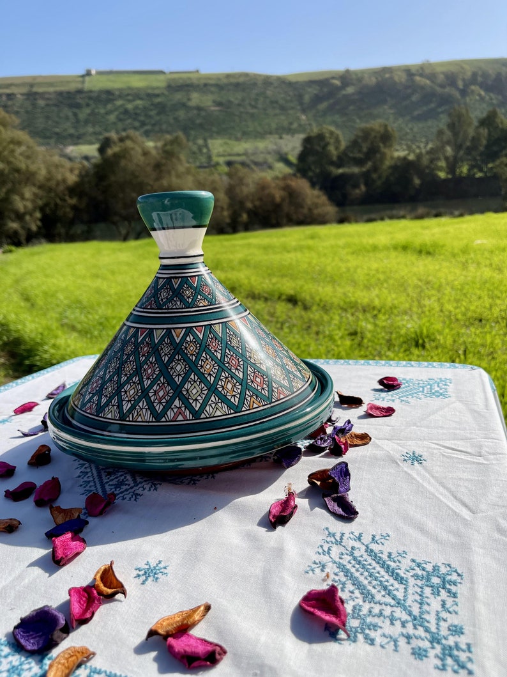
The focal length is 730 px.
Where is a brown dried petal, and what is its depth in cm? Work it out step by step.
Pixel: (179, 621)
Edges: (146, 635), (210, 608)
Size in the image = √((210 − 146)² + (635 − 608)²) = 69 px
Real size ≈ 5.0 cm
Depth = focal length × real size ÷ size in the image = 730 × 5.0 ÷ 69 = 52.9 cm
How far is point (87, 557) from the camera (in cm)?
60.1
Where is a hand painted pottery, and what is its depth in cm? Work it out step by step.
Pixel: (188, 367)
Edges: (175, 471), (208, 193)
Size in the image = √((208 − 175)² + (471 − 193)²) = 280 px
Real size ≈ 26.4 cm
Depth = focal length × real size ÷ size in the image = 730 × 26.4 ÷ 280 = 68.8 cm
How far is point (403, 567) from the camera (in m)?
0.57
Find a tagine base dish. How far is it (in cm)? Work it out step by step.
Pixel: (192, 443)
Edges: (62, 449), (330, 413)
Size in the image = √((330 − 62)² + (449 − 413)²) = 270 px
Real size ≈ 23.7 cm
Depth = focal length × real size ÷ size in the image = 730 × 23.7 ÷ 270 = 64.1 cm
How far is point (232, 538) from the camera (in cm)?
61.4
